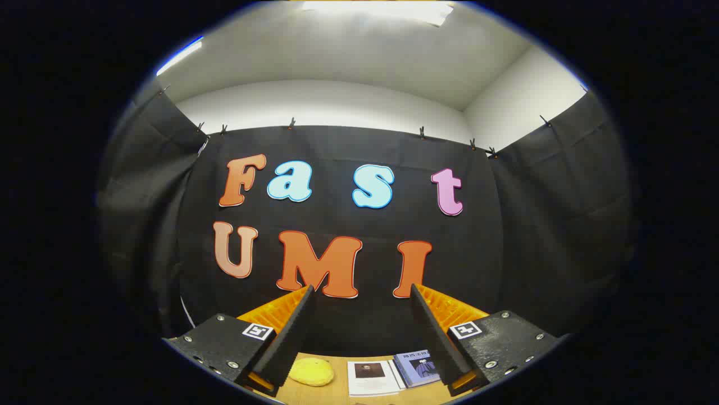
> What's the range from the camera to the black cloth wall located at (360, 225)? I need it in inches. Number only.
30.6
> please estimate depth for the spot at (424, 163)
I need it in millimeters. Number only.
912
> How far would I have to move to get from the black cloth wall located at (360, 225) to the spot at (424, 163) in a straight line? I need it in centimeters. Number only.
50.6
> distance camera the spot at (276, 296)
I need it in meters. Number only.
0.652
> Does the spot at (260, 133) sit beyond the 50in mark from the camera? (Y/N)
N
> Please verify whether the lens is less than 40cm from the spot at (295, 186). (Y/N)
N
